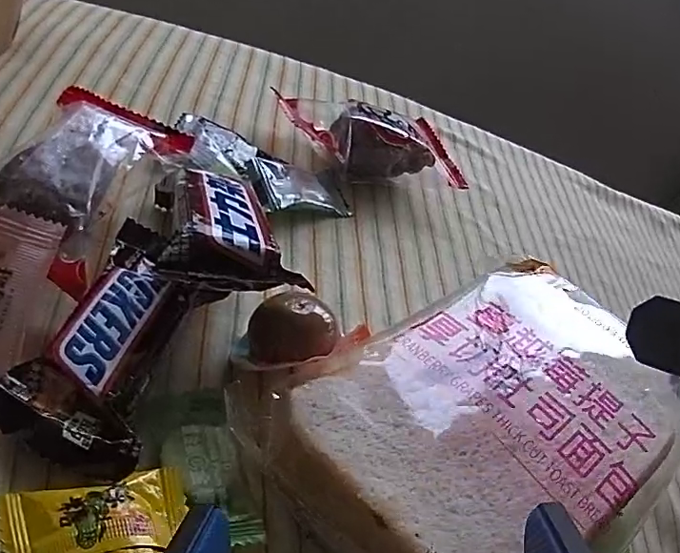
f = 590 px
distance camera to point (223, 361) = 17 centimeters
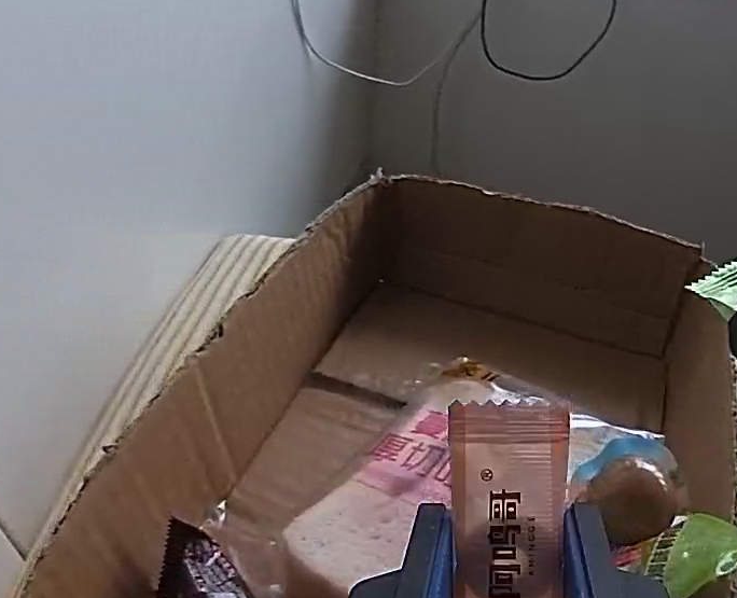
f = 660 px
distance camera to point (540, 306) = 32 centimeters
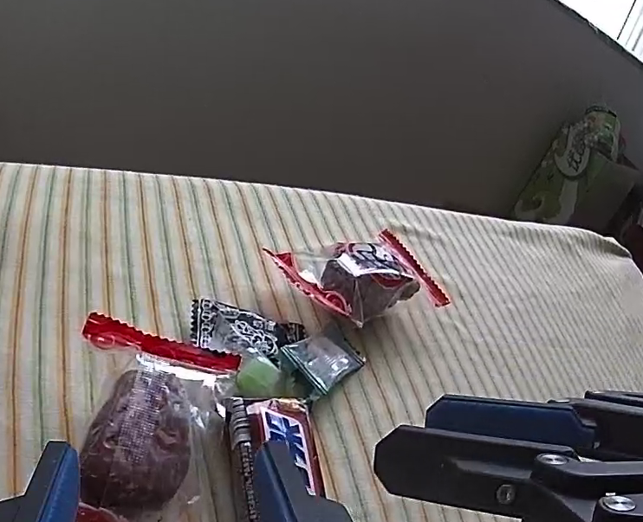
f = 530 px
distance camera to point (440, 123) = 81 centimeters
